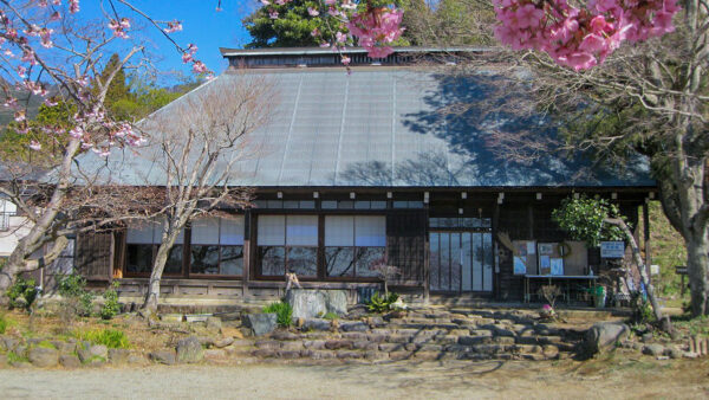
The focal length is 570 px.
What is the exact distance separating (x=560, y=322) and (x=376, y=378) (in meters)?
4.74

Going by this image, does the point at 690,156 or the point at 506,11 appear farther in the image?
the point at 690,156

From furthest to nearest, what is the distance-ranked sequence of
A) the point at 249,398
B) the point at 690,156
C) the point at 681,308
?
the point at 681,308, the point at 690,156, the point at 249,398

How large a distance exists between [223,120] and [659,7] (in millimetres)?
12105

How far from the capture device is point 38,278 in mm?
17516

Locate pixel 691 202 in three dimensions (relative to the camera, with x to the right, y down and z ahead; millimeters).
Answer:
(6355, 56, 10789)

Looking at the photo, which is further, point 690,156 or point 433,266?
point 433,266

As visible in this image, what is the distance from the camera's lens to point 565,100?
13500 mm

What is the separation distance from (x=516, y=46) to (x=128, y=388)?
24.7 feet

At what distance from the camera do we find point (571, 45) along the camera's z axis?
9.98 ft

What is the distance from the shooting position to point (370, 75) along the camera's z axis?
19.0 m

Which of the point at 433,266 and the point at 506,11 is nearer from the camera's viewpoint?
the point at 506,11

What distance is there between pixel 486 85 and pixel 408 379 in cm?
1092

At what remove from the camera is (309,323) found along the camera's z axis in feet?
39.0

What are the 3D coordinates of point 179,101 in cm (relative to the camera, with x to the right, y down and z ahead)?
(-521, -293, 1702)

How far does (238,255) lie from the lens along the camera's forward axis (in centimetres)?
1557

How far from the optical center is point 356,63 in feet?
64.8

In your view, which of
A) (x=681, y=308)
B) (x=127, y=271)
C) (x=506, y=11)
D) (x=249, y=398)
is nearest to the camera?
(x=506, y=11)

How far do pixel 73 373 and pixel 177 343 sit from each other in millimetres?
1787

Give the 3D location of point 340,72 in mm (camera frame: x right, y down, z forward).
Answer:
(-456, -4266, 19234)

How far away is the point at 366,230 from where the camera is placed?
15.1 m

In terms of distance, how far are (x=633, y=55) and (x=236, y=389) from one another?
8742mm

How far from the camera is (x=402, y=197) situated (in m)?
14.9
